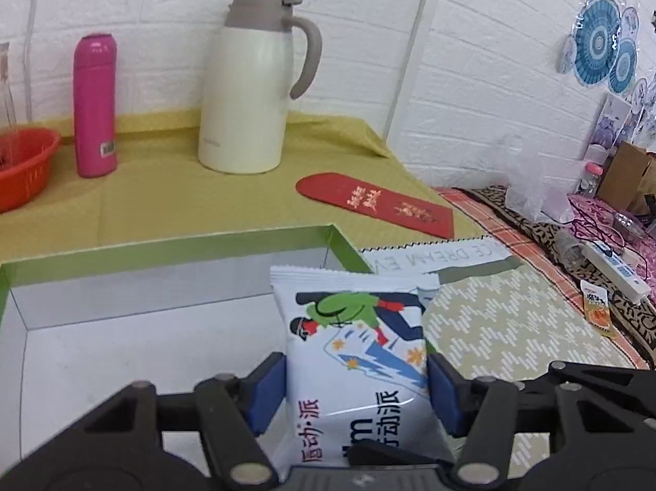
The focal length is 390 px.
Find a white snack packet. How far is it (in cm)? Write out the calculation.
Position in the image: (355, 337)
Endpoints: (286, 367), (426, 359)
Size in pixels = √((426 − 286)² + (367 − 359)²) = 140 px
True size ≈ 5.2 cm
Distance = focal length × true size ÷ size in pixels = 390 × 5.2 ÷ 140 = 14.5 cm
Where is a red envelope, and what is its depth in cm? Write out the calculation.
Position in the image: (381, 202)
Endpoints: (300, 178), (453, 225)
Size in pixels = √((453 − 300)² + (225 − 178)²) = 160 px
True size ≈ 23.1 cm
Distance = focal length × true size ÷ size in pixels = 390 × 23.1 ÷ 160 = 56.3 cm
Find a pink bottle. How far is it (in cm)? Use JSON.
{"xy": [94, 109], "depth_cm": 38.6}
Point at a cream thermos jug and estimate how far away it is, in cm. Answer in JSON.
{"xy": [245, 93], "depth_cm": 46.8}
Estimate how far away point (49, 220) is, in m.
0.334
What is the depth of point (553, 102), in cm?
95.4
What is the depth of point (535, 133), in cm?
99.6
